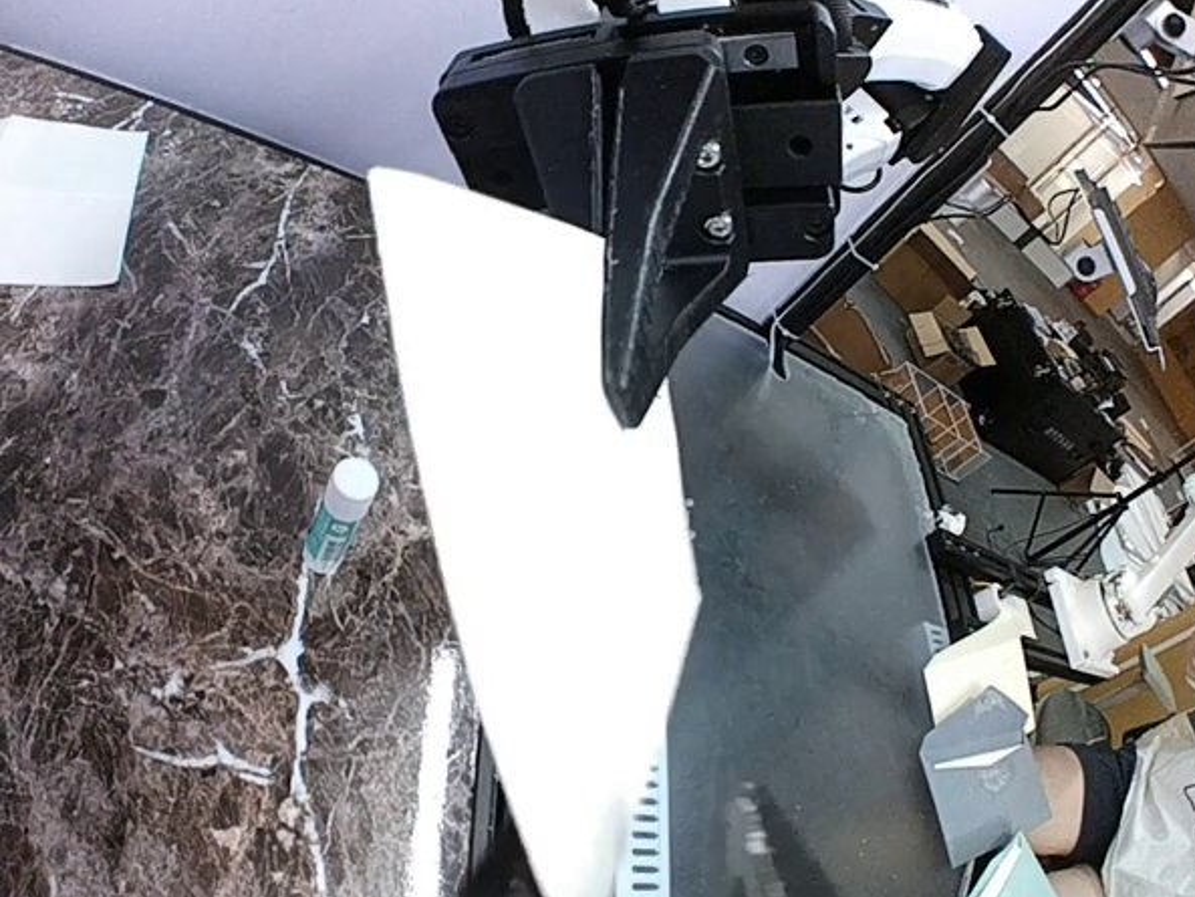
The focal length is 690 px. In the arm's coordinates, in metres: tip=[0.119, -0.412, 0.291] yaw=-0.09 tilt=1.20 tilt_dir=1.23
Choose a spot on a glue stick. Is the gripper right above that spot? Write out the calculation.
Glue stick: at (355, 482)
Where the gripper would land: (332, 878)
Error right in the picture ≈ -0.037 m (measured parallel to the ground, though from here the point appears right of the landing spot)
Error up in the picture ≈ 0.169 m
Picture right, in the arm's axes = (cos(yaw), sin(yaw)) = (cos(-0.09), sin(-0.09)) = (0.996, -0.090)
Picture up, in the arm's axes = (-sin(yaw), cos(yaw)) = (0.090, 0.996)
Move = error right * picture right + error up * picture up = -0.037 * (0.996, -0.090) + 0.169 * (0.090, 0.996) = (-0.022, 0.172) m
Target = tip + move = (0.119, -0.412) + (-0.022, 0.172) = (0.097, -0.240) m
Length of the move = sqrt((-0.022)^2 + 0.172^2) = 0.173 m
Lined up (within 0.02 m)? 0.173 >= 0.02, so no
